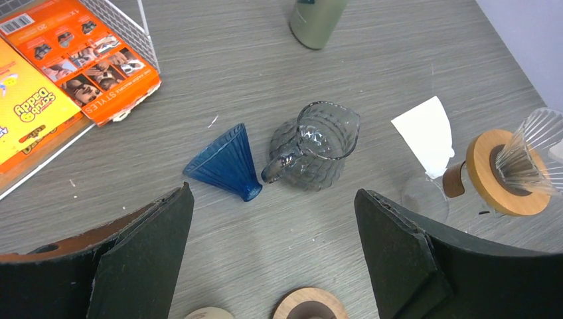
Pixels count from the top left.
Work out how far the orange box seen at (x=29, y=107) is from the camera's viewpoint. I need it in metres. The camera is 0.306 metres from the orange box seen at (x=29, y=107).
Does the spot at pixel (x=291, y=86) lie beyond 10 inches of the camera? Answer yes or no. yes
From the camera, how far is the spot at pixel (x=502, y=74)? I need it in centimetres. It's about 60.2 centimetres away.
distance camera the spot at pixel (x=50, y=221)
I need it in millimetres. Close to 321 millimetres.
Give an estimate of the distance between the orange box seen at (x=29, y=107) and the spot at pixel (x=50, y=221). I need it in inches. That's roughly 5.0 inches.
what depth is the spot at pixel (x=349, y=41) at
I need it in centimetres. It's roughly 52.9 centimetres from the lens.
